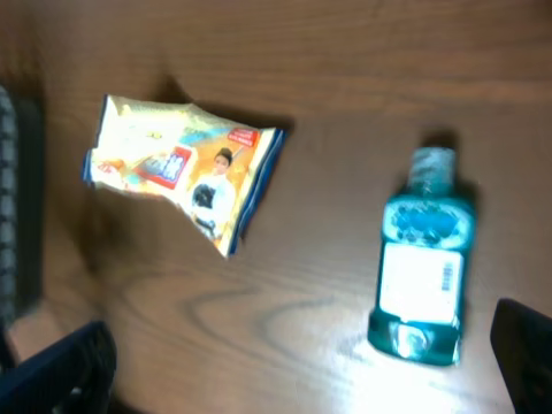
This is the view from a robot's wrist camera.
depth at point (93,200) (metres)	0.500
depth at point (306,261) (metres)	0.371
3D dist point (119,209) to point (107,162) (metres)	0.085
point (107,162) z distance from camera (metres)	0.415
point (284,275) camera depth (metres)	0.382
